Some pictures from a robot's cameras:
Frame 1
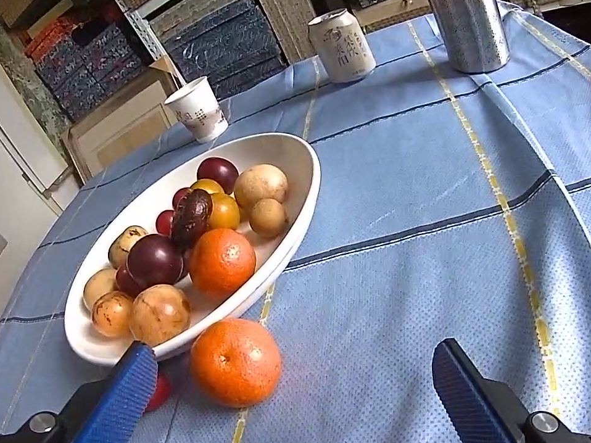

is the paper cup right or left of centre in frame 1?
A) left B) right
A)
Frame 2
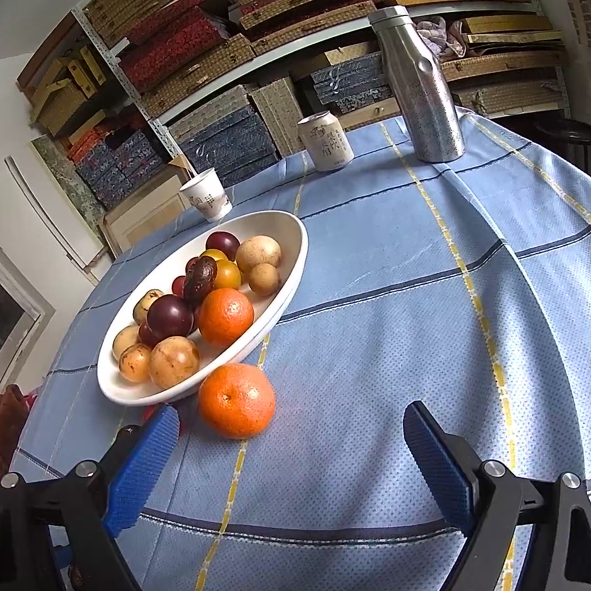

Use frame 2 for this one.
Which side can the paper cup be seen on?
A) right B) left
B)
